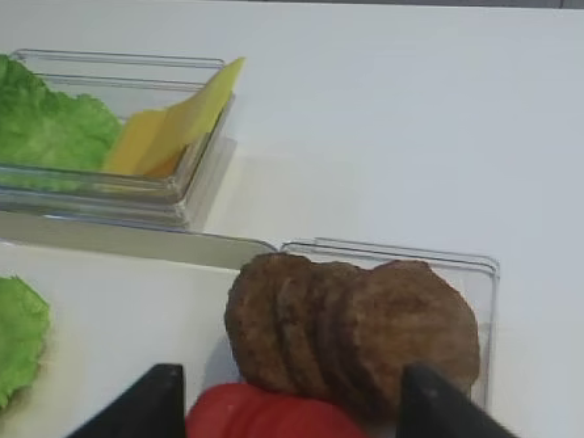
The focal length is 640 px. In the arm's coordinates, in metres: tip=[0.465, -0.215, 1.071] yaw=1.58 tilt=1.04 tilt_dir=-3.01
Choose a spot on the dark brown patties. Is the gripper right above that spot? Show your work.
Dark brown patties: pixel (354, 321)
Where the gripper would land: below the image
Gap right in the image ≈ 0.000 m
Gap up in the image ≈ 0.134 m
Image right, in the arm's axes = (cos(yaw), sin(yaw)) = (cos(1.58), sin(1.58)) = (-0.009, 1.000)
Image up, in the arm's axes = (-sin(yaw), cos(yaw)) = (-1.000, -0.009)
Move = gap right · image right + gap up · image up = 0.000 · (-0.009, 1.000) + 0.134 · (-1.000, -0.009) = (-0.134, -0.001) m
Target = tip + move = (0.465, -0.215) + (-0.134, -0.001) = (0.331, -0.216) m
Distance to move = √((-0.134)² + (-0.001)²) = 0.134 m
Lined up (within 0.02 m)? 0.134 ≥ 0.02, so no
